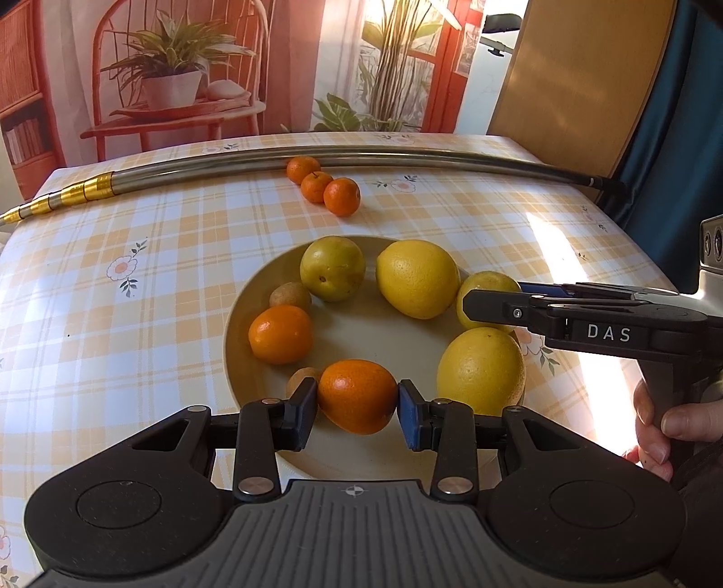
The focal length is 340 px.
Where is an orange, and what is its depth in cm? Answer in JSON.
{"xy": [357, 392], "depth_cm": 12.9}
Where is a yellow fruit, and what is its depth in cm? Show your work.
Location: (418, 276)
Edges: (387, 246), (447, 307)
Size in the image = √((447 - 387)² + (307 - 246)²) = 86 px
True size ≈ 5.8 cm
Distance = focal length × true size / size in the image = 340 × 5.8 / 86 = 22.9 cm
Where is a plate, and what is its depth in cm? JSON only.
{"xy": [360, 327], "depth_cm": 23.5}
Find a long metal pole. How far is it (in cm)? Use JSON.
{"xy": [121, 182], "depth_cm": 30.3}
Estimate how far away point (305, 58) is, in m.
0.598
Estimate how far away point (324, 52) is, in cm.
59.4
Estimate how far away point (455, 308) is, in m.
0.245
